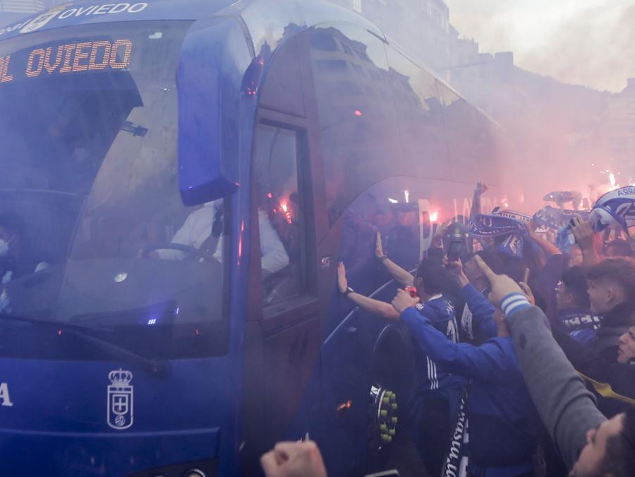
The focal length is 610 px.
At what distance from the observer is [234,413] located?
2804 millimetres

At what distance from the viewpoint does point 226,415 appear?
281 cm

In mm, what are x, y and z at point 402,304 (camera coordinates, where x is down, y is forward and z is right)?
(399, 3676, 517)

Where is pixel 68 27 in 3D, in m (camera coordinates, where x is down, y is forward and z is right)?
(-1.17, 3.48, -1.38)

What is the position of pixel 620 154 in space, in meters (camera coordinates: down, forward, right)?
(-7.49, 52.78, 27.00)

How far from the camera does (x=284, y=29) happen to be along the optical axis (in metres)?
3.51

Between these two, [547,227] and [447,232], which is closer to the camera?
[447,232]

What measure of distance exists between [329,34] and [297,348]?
2.19 m

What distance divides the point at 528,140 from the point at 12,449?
1645cm

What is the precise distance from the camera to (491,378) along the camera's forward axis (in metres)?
3.23

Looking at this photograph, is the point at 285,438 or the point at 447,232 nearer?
the point at 285,438

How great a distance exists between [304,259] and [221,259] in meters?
0.68

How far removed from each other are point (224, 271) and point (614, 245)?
4.74m

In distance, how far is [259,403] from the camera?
2.93 metres

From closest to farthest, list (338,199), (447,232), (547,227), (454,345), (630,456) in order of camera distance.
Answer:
(630,456), (454,345), (338,199), (447,232), (547,227)

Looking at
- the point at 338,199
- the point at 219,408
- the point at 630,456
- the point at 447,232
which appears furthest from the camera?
the point at 447,232

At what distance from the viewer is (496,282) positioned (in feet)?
8.94

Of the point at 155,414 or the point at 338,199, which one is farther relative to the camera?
the point at 338,199

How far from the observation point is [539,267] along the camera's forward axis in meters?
6.31

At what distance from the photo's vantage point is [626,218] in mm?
4451

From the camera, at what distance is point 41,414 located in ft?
9.52

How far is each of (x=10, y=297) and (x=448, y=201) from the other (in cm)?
510

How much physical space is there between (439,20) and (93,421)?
51.9 meters
